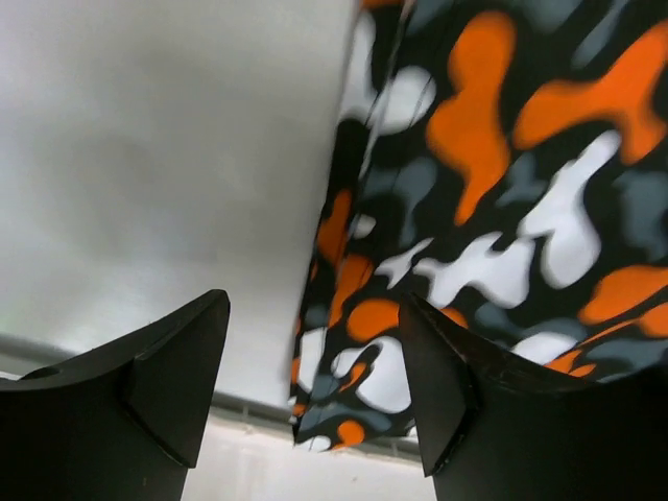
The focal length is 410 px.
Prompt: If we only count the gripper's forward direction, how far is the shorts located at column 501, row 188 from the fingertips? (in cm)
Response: roughly 2.8 cm

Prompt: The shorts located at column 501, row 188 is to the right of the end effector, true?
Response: yep

